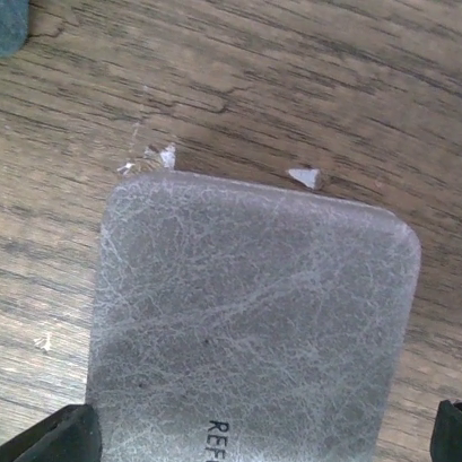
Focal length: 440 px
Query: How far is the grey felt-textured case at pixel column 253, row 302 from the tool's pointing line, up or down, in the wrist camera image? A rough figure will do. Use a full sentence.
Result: The up/down offset of the grey felt-textured case at pixel column 253, row 302 from the tool axis, in the tool frame, is 3 centimetres up.
